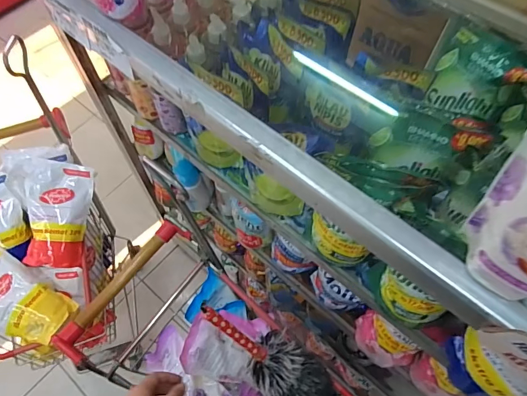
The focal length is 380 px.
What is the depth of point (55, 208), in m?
0.87
